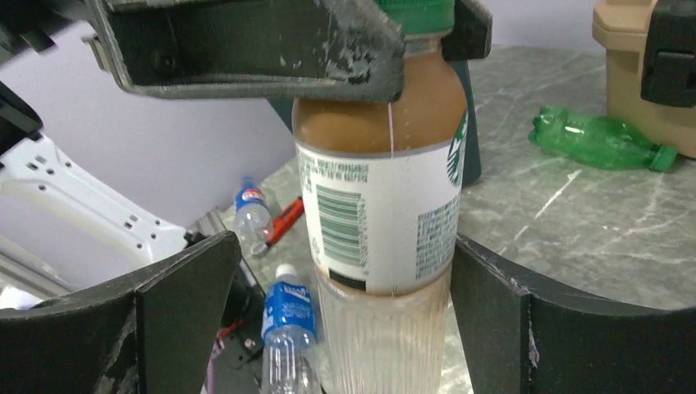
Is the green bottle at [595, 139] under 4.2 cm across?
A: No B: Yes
A

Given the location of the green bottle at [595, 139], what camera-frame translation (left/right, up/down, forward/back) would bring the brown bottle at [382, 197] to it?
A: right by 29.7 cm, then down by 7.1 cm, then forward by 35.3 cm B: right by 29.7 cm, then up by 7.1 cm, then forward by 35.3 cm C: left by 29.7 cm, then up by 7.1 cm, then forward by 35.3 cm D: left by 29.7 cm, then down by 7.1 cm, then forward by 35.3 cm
B

